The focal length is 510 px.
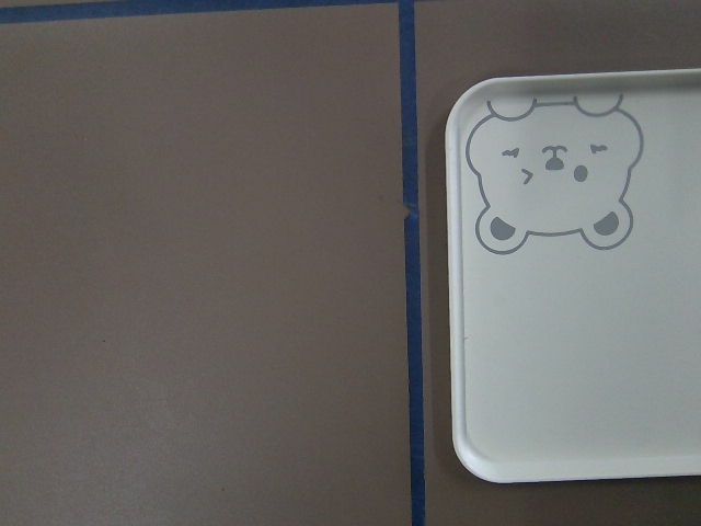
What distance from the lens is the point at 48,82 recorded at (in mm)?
332

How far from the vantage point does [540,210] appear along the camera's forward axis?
0.333m

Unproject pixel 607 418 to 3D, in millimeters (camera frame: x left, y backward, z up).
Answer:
(-176, -348, -104)

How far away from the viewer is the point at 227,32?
326 millimetres

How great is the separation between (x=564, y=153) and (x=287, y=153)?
0.589 ft

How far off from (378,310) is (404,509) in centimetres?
14.5

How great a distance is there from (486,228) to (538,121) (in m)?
0.075

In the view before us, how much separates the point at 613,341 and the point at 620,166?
0.381 ft

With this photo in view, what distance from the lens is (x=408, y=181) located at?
33.5 cm

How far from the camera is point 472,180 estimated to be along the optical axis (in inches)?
13.06

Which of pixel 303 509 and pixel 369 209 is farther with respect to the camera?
pixel 303 509

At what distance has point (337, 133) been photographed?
33.2 centimetres

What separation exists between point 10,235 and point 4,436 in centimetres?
14.5

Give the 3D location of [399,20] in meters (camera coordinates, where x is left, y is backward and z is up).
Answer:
(-0.031, -0.322, 0.156)

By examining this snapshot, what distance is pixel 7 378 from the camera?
358 mm

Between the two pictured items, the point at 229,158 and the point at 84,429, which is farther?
the point at 84,429

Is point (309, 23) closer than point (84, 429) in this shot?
Yes

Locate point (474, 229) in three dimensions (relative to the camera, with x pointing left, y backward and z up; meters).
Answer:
(-0.082, -0.336, 0.024)

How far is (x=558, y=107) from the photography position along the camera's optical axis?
12.79 inches

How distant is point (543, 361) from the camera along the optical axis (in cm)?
34.4

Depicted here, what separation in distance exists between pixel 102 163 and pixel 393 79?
0.200 meters
